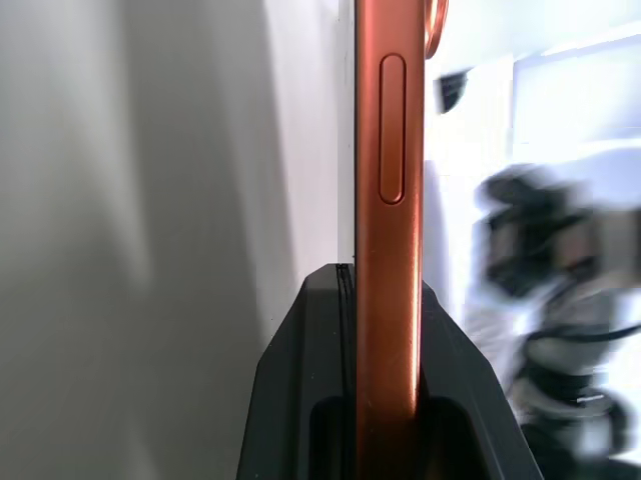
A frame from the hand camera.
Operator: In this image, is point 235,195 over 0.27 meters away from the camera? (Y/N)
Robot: N
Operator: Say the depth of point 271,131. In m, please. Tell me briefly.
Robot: About 0.157 meters from the camera.
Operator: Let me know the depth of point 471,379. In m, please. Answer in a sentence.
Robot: I'd say 0.063 meters.
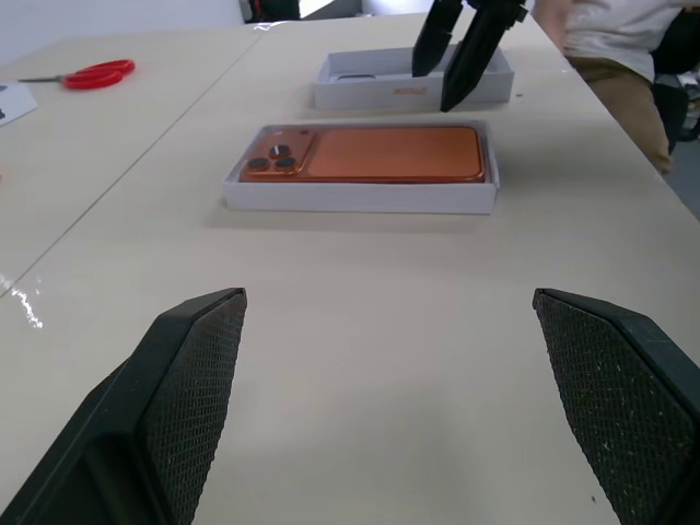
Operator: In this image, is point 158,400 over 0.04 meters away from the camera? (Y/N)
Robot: Y
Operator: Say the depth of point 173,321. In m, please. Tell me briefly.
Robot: About 0.074 meters from the camera.
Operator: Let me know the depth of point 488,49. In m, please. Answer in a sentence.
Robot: I'd say 0.287 meters.
